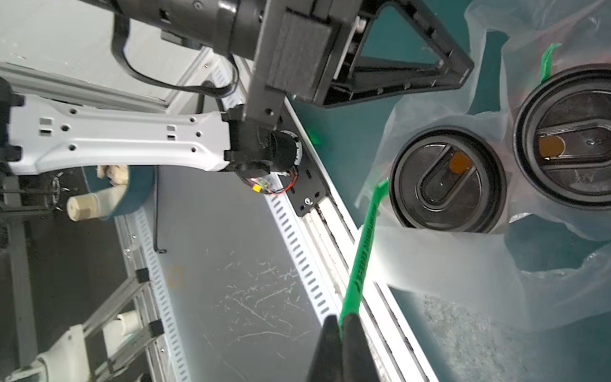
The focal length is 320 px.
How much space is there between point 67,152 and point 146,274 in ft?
1.79

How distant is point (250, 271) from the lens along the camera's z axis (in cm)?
60.6

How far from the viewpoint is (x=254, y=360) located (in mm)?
90

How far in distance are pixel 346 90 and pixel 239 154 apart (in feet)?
0.91

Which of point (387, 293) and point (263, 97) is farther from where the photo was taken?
point (387, 293)

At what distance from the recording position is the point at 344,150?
1.607 feet

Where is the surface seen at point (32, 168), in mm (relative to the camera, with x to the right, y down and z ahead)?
(-241, -21, 306)

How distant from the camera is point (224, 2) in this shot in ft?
0.43

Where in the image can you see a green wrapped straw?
[363,251]

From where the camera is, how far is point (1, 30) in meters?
0.54

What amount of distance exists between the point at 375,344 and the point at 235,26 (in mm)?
429

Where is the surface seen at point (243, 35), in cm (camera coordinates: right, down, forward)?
(-2.8, -6.7, 14.3)

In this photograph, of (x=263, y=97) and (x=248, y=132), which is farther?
(x=248, y=132)

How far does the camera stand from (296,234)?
543mm

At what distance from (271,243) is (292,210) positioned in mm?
71

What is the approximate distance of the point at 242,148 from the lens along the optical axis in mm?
420

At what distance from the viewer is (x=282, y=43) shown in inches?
5.20

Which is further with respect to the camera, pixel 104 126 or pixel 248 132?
pixel 248 132
